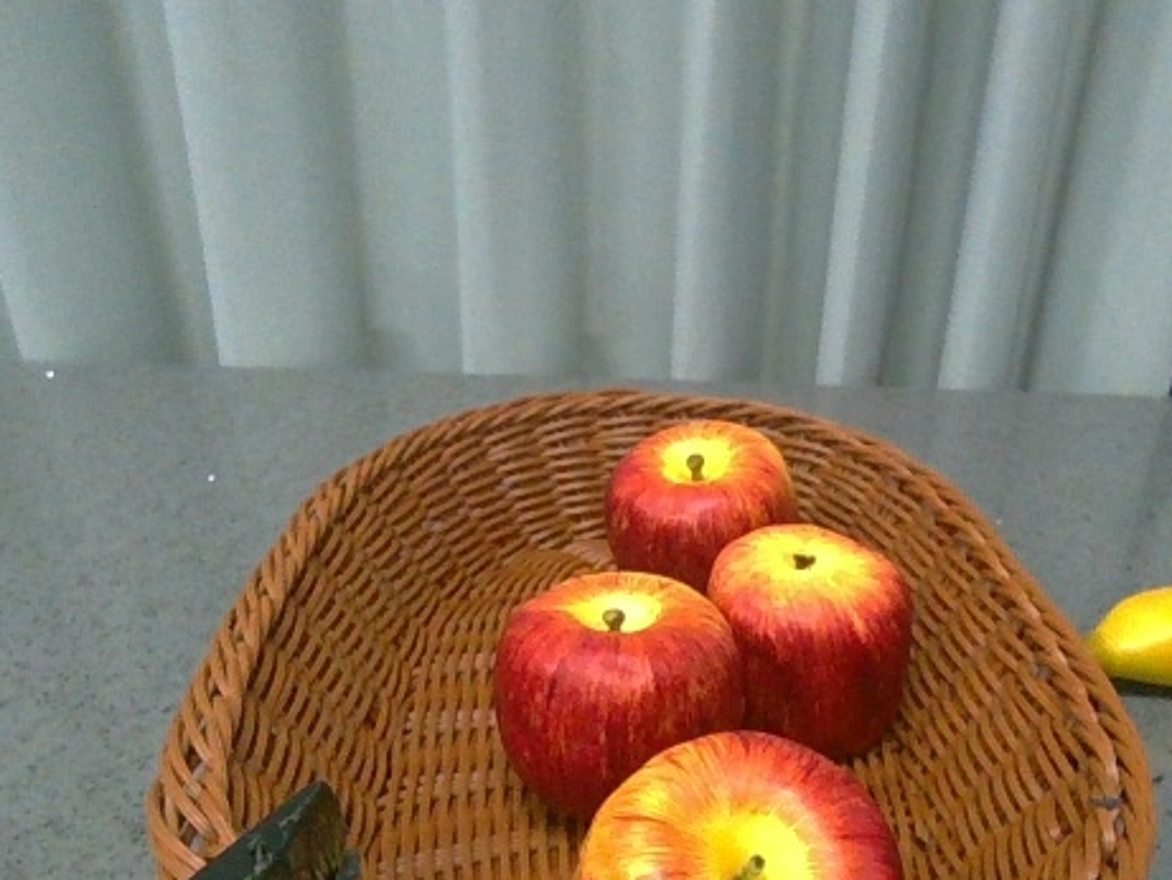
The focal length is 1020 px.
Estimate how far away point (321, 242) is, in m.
0.656
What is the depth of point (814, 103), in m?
0.625
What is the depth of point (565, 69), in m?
0.609
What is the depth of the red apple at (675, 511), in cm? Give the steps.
Real span ≈ 7.2 cm
Edges: (615, 557), (772, 440)
Apparent span = √((772 − 615)² + (557 − 440)²) = 196 px
Distance = focal length × real span ÷ apparent span = 1020 × 7.2 ÷ 196 = 37.5 cm
